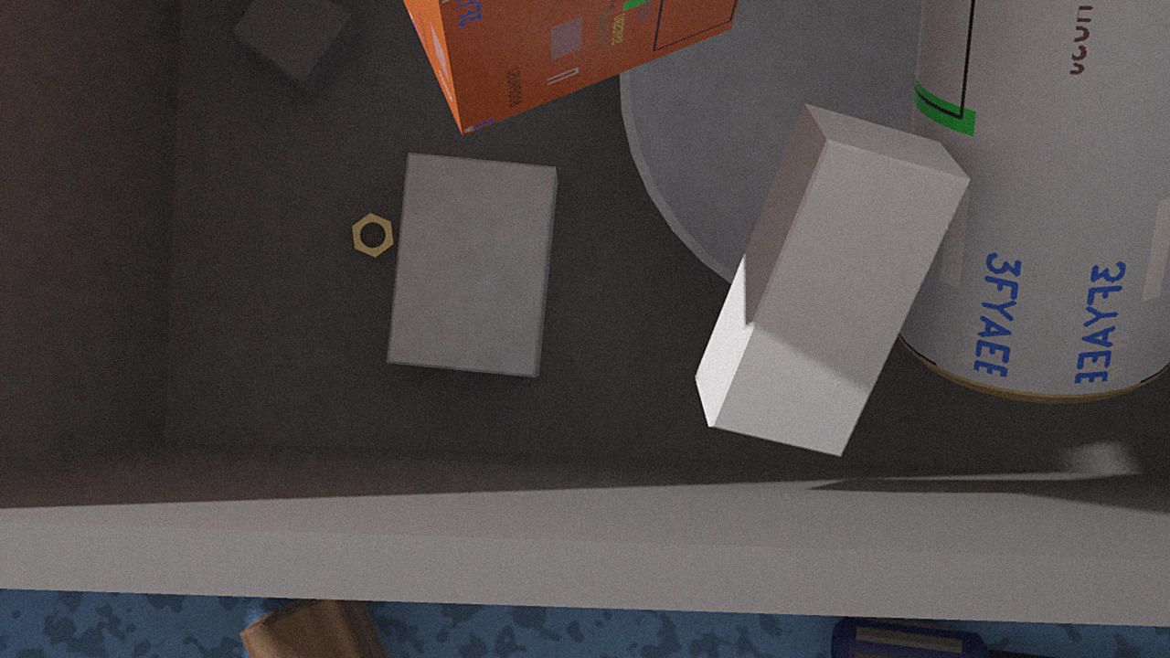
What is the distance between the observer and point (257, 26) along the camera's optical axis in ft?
1.456

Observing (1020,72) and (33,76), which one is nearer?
(1020,72)

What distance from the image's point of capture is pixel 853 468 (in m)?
0.452

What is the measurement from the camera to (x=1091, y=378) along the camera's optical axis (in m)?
0.352

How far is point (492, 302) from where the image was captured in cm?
43.4

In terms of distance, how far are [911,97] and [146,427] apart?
273mm

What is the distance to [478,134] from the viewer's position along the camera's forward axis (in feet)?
1.547

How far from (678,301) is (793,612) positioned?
22.7cm

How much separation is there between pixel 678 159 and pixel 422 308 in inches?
3.72

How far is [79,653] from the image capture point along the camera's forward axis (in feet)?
1.546

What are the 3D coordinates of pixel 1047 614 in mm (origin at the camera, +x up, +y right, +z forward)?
(-51, 83, 252)

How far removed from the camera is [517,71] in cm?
28.0

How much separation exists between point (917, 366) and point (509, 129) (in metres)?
0.159

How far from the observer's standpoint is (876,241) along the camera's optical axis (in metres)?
0.330

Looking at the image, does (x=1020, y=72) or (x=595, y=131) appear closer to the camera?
(x=1020, y=72)

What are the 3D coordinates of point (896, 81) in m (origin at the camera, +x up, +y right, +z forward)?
(0.083, 0.104, 0.468)

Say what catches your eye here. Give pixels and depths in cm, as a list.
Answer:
- nut [361,229]: 46.5 cm

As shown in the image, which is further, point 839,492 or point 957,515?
point 839,492
